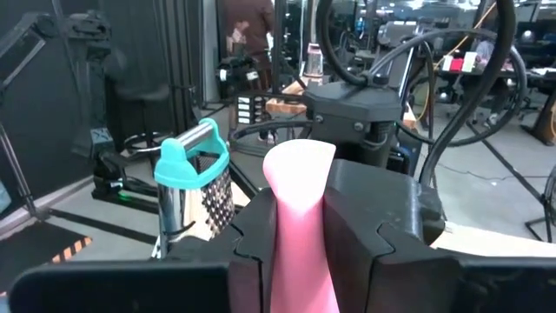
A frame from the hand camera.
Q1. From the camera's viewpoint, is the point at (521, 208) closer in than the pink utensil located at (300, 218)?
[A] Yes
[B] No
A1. [B] No

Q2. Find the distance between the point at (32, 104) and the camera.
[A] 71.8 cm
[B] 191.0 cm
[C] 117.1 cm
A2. [B] 191.0 cm

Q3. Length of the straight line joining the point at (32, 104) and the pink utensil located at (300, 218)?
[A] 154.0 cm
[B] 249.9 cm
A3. [B] 249.9 cm

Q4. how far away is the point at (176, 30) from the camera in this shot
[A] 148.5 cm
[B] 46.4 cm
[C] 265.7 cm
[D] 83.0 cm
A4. [B] 46.4 cm

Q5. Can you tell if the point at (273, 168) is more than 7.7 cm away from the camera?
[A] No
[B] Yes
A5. [B] Yes

